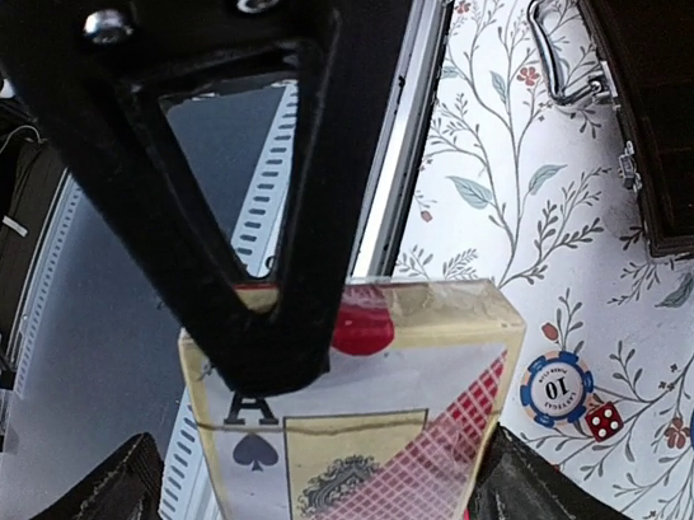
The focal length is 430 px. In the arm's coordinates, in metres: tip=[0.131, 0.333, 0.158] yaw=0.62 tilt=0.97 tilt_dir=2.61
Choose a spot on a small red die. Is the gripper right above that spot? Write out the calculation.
Small red die: at (604, 420)
Spot straight below the gripper: (318, 457)
Offset right in the image: about 0.077 m
Offset up in the image: about -0.009 m (as if seen from straight overhead; perspective puts the point's pixel above the landing spot)
Image right, in the arm's axes = (cos(yaw), sin(yaw)) = (cos(0.62), sin(0.62)) = (0.814, 0.581)
Image up, in the arm's axes = (-sin(yaw), cos(yaw)) = (-0.581, 0.814)
Move = offset right * image right + offset up * image up = 0.077 * (0.814, 0.581) + (-0.009) * (-0.581, 0.814) = (0.068, 0.037) m
Goal = tip + move = (0.131, 0.333) + (0.068, 0.037) = (0.199, 0.370) m
Distance to move = sqrt(0.068^2 + 0.037^2) = 0.077 m
Lined up (within 0.02 m)? 0.077 >= 0.02, so no
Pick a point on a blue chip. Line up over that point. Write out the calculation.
Blue chip: at (558, 382)
Spot straight below the gripper: (318, 457)
Offset right in the image: about 0.055 m
Offset up in the image: about 0.016 m
Image right, in the arm's axes = (cos(yaw), sin(yaw)) = (cos(0.62), sin(0.62)) = (0.814, 0.581)
Image up, in the arm's axes = (-sin(yaw), cos(yaw)) = (-0.581, 0.814)
Move = offset right * image right + offset up * image up = 0.055 * (0.814, 0.581) + 0.016 * (-0.581, 0.814) = (0.035, 0.045) m
Goal = tip + move = (0.131, 0.333) + (0.035, 0.045) = (0.166, 0.378) m
Distance to move = sqrt(0.035^2 + 0.045^2) = 0.057 m
Lined up already (within 0.02 m)? 0.057 >= 0.02, so no
